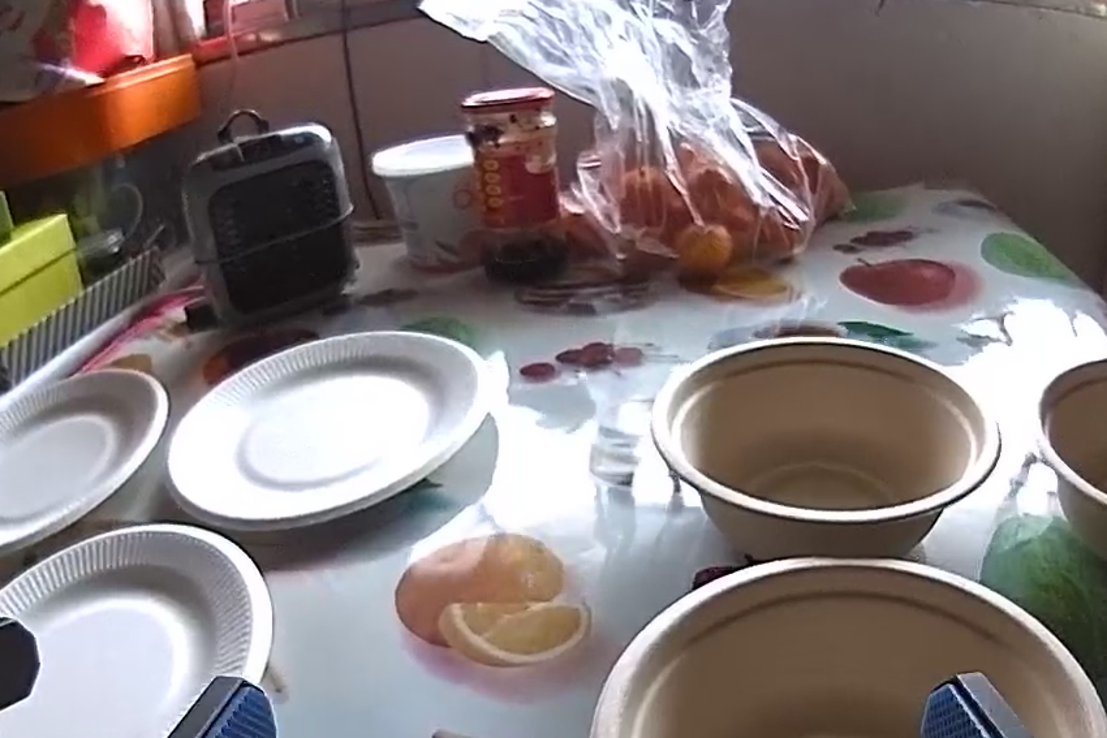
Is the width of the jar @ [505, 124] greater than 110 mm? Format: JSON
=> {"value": false}
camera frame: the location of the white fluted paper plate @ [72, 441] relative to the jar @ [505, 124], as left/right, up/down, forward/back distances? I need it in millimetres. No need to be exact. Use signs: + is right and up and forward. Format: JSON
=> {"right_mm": -261, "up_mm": -215, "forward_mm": -89}
